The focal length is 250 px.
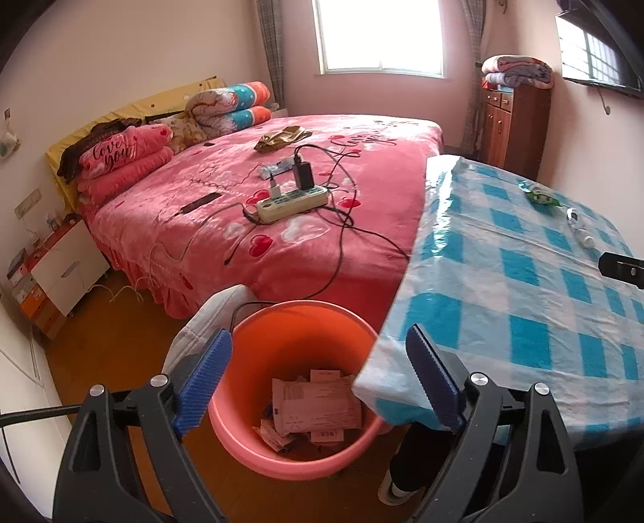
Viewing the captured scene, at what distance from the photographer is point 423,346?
0.093m

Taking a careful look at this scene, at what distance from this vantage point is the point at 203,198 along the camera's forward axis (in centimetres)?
71.7

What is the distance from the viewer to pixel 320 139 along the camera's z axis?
105.7 centimetres

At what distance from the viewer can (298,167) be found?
22.45 inches

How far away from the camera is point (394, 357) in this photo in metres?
0.182

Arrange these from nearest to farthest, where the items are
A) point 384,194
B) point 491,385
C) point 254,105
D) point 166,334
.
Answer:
point 491,385 < point 384,194 < point 166,334 < point 254,105

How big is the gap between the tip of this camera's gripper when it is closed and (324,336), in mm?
238

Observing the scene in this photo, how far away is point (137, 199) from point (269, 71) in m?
2.516

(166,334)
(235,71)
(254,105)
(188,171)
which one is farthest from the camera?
(235,71)

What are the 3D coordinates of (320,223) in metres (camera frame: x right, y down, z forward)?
(0.005, -0.081, 0.499)

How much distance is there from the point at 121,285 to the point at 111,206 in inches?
18.65

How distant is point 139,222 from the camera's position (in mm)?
697

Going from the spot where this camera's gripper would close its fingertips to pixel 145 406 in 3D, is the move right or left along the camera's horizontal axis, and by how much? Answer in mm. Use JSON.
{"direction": "left", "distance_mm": 53}

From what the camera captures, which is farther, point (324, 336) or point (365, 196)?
point (365, 196)

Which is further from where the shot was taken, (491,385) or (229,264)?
(229,264)

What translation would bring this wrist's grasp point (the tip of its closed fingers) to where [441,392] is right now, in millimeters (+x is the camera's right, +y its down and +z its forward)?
(45, 12, -59)

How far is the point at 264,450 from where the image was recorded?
0.802ft

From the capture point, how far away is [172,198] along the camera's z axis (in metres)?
0.778

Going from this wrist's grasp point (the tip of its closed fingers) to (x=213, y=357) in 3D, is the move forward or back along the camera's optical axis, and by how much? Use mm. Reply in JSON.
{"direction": "back", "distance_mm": 39}

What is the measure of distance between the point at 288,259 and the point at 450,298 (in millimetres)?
287

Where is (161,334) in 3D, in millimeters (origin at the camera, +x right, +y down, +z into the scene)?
(-658, 304, 851)

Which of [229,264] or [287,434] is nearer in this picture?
[287,434]

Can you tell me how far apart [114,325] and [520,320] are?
4.773ft

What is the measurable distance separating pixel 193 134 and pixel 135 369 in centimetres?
162.5

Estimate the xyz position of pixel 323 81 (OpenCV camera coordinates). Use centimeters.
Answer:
(5.3, -212.7, 232.0)

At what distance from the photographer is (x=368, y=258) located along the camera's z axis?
0.402 metres

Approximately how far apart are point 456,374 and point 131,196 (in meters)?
1.387
